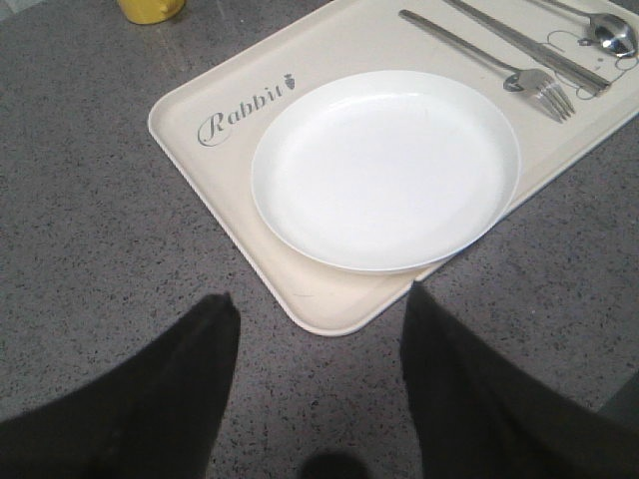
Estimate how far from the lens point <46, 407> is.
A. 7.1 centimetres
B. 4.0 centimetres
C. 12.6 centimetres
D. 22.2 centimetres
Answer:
A. 7.1 centimetres
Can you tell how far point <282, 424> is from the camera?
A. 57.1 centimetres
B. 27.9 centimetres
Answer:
B. 27.9 centimetres
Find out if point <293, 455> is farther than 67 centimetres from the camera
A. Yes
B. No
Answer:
B. No
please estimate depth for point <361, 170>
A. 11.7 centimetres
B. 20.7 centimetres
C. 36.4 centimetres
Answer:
C. 36.4 centimetres
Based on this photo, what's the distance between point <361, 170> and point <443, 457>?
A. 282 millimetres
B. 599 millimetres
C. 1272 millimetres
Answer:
A. 282 millimetres
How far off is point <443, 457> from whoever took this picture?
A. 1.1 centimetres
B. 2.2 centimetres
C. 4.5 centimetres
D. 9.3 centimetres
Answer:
D. 9.3 centimetres
